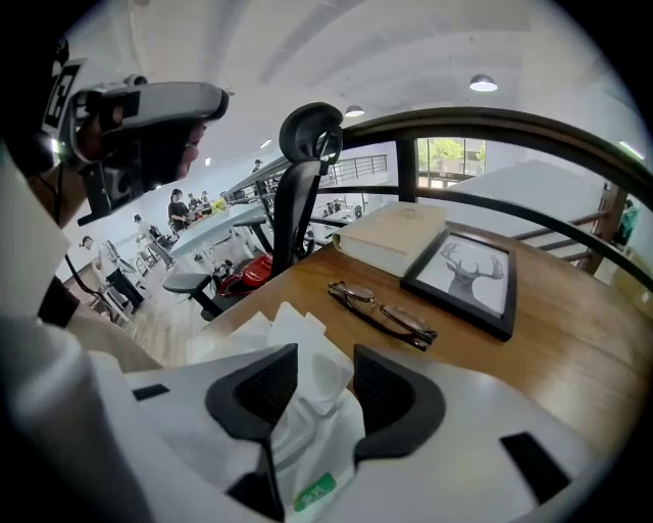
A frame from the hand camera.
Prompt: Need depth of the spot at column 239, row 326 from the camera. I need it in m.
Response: Estimated at 0.207 m.

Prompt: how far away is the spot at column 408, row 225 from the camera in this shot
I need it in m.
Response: It's 0.251 m away.

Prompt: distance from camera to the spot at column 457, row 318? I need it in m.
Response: Looks like 0.144 m.

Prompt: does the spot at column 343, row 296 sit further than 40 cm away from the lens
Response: No

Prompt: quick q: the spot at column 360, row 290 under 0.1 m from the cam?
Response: No

